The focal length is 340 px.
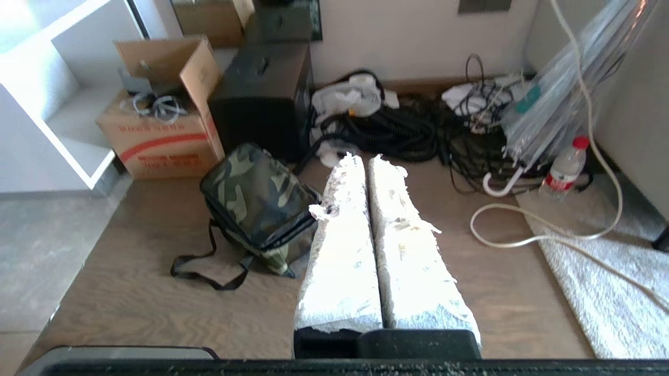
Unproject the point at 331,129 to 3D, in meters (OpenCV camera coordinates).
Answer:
(-0.016, -0.209, 1.162)

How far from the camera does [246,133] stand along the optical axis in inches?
41.01

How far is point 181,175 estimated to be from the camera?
3.603 feet

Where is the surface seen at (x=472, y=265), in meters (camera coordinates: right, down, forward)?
(0.335, 0.185, 0.831)

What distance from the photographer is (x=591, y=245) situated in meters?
0.845

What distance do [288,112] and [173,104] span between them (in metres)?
0.321

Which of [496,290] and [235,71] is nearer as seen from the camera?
[496,290]

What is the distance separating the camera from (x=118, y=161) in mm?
1119

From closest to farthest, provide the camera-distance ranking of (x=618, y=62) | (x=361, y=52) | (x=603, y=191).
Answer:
(x=618, y=62) → (x=603, y=191) → (x=361, y=52)

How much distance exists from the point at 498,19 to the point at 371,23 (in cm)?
44.7

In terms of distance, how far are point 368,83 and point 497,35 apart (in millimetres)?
497

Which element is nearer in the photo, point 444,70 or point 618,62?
point 618,62

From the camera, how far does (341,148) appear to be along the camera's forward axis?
1.118m

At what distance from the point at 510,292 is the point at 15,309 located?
1.180 metres

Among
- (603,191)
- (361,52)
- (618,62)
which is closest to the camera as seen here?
(618,62)

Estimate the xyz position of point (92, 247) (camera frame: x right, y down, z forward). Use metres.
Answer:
(-0.678, 0.158, 0.931)

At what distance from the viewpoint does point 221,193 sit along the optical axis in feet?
2.719

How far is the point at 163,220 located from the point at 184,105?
0.341m

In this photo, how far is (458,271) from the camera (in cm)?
82.1

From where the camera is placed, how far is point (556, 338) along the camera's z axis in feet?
2.303

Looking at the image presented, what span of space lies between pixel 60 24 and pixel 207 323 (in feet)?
2.735

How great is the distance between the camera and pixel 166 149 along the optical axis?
1.012 meters

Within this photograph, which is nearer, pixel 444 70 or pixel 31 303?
pixel 31 303
